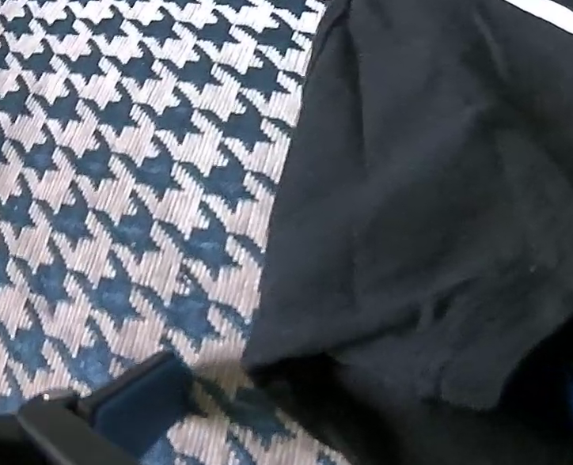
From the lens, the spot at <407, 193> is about 5.6 in away.
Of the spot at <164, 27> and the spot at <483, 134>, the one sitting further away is the spot at <164, 27>.
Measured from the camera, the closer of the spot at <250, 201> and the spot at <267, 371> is the spot at <267, 371>.
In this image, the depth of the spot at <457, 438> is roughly 4.9 in.
